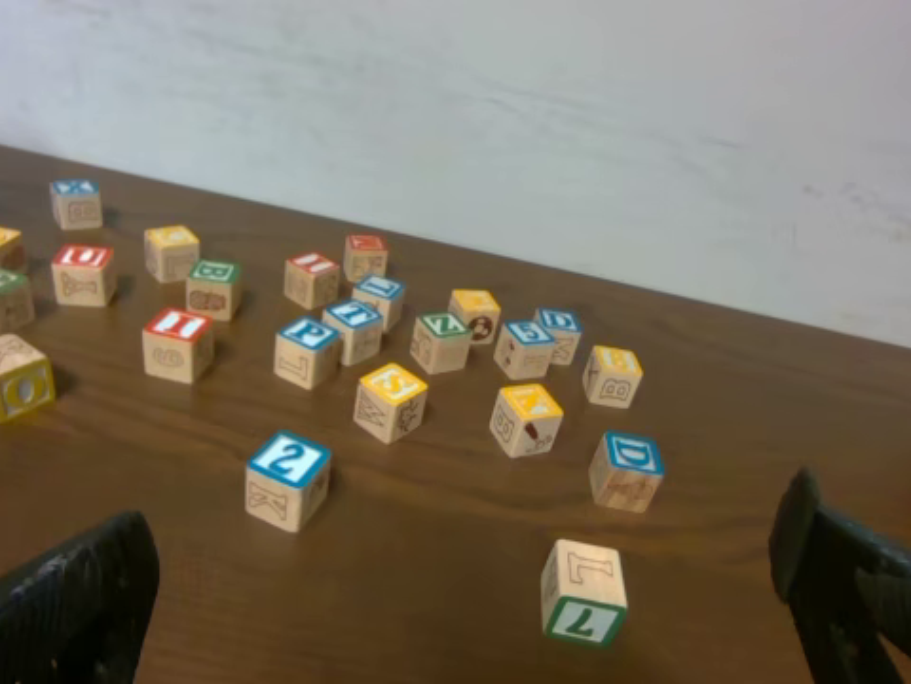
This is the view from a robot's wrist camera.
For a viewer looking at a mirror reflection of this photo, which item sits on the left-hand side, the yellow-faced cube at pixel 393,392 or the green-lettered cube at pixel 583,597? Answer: the green-lettered cube
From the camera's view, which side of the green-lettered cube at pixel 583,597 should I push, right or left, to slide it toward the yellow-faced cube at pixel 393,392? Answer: right
